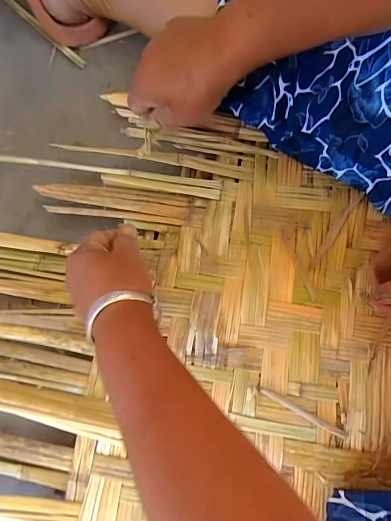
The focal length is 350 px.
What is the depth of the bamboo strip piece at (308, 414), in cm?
34.3
